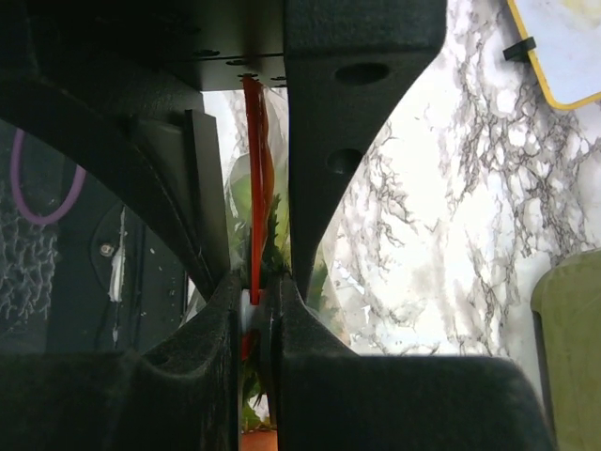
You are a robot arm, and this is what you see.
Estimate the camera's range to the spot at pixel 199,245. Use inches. About 4.8 inches.
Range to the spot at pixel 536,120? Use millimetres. About 478 millimetres.
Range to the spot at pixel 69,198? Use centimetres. About 31.8 centimetres.
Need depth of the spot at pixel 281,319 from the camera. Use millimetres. About 95 millimetres.
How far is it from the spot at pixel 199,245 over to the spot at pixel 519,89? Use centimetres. About 48.9 centimetres.
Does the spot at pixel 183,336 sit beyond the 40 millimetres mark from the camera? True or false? True.
